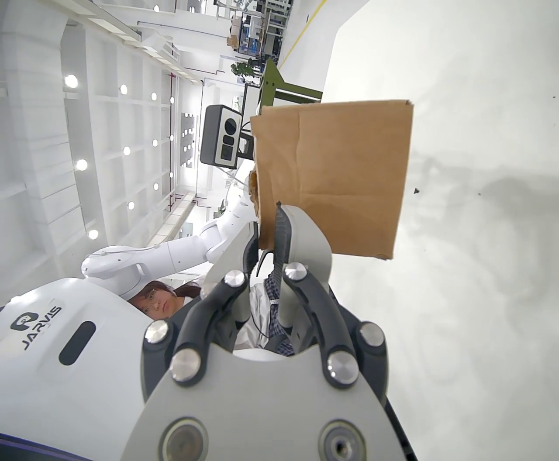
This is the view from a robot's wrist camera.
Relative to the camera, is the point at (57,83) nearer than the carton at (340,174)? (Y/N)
N
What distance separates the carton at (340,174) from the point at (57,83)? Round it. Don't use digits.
five hundred thirty-nine centimetres
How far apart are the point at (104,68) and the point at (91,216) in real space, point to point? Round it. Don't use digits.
three hundred five centimetres
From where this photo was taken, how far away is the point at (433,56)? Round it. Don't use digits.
twenty-four centimetres
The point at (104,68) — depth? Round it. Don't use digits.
three hundred ninety centimetres
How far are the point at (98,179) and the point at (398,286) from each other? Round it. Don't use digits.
five hundred fifty-nine centimetres
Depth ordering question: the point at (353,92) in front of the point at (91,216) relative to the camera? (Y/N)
Y
